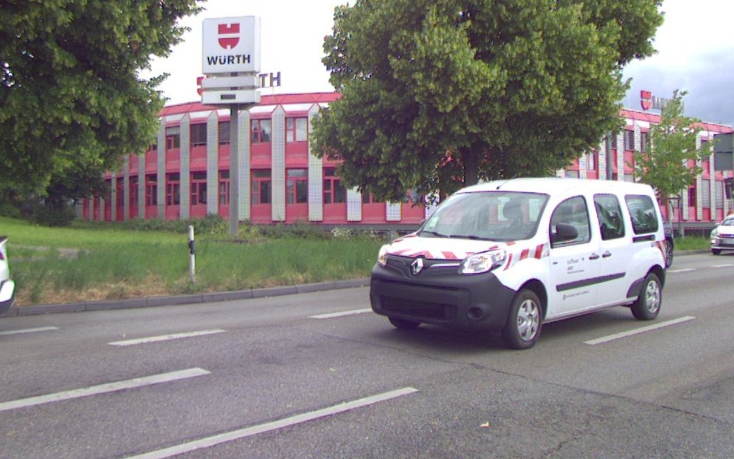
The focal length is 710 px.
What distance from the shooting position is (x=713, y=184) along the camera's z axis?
5603 centimetres

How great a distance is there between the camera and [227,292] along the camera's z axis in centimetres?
1224

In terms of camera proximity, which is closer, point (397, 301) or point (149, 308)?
point (397, 301)

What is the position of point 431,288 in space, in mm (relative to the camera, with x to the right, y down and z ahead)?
(660, 598, 7775)

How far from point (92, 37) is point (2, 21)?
2136 millimetres

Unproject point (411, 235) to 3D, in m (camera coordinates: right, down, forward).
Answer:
(0.51, 0.07, 8.79)

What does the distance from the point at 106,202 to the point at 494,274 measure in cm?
4607

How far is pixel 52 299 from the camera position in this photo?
1060 centimetres

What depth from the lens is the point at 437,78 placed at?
16694mm

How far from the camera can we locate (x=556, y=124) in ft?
74.1

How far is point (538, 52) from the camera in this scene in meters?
17.5

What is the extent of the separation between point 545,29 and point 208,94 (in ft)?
43.6

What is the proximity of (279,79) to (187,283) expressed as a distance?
30.0 metres

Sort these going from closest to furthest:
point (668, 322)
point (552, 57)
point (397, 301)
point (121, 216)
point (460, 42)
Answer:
1. point (397, 301)
2. point (668, 322)
3. point (460, 42)
4. point (552, 57)
5. point (121, 216)

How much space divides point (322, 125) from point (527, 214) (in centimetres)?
1100

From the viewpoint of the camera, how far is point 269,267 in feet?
45.1

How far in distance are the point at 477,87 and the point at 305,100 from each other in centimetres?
2393

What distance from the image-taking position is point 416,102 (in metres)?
18.7

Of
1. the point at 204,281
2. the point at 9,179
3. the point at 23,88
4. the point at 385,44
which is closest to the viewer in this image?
the point at 23,88

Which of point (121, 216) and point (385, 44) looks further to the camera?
point (121, 216)

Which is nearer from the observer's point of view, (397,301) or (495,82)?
(397,301)

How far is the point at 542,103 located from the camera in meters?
17.4

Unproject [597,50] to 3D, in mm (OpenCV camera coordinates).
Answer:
(5349, -4089, 17584)
